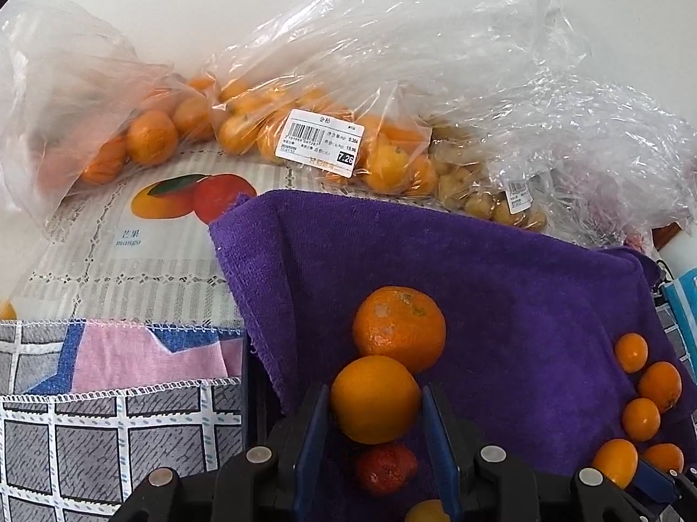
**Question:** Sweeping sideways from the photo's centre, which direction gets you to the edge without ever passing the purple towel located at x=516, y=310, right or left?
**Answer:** left

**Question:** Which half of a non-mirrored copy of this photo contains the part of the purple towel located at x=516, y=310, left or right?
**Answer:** right

